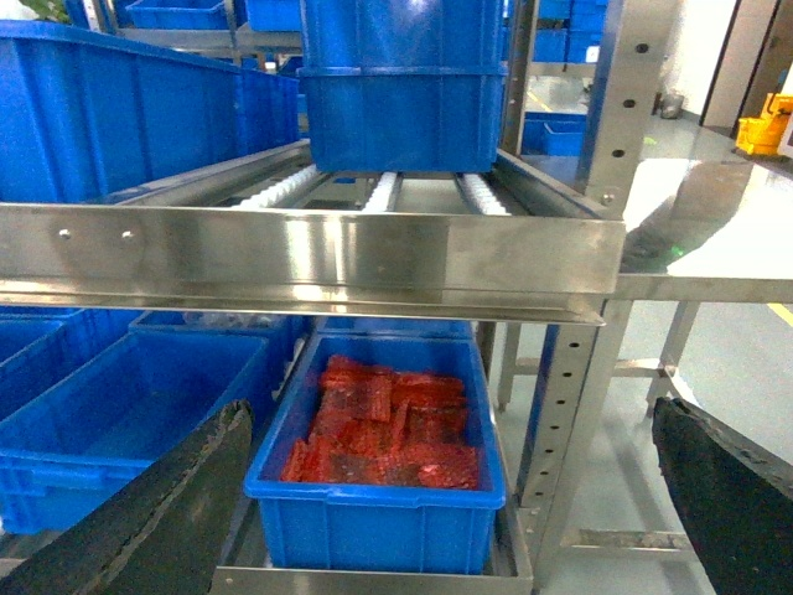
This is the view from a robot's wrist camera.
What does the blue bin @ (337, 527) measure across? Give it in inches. 14
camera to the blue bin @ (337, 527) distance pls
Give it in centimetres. 68
